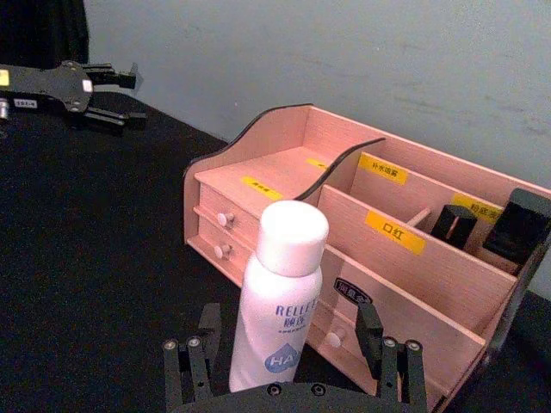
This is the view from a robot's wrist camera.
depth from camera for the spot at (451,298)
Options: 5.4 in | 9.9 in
9.9 in
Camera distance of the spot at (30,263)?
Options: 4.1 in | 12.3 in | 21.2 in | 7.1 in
12.3 in
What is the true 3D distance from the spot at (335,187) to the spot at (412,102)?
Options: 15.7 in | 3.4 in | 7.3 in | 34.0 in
7.3 in
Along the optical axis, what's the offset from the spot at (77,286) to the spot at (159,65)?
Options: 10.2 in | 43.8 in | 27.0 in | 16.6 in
16.6 in
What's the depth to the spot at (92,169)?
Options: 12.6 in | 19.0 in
19.0 in
